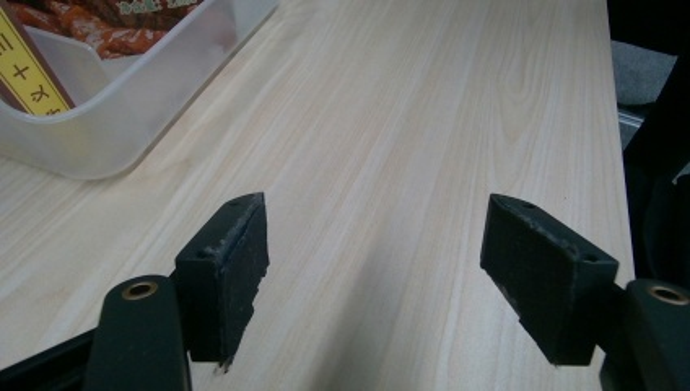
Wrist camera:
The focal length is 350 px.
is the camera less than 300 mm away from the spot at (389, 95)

Yes

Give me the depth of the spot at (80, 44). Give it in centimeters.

~14 cm

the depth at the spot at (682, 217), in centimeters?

~26 cm

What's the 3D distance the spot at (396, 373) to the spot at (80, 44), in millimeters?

~184 mm

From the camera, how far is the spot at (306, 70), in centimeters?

~25 cm

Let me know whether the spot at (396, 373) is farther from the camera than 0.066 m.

Yes

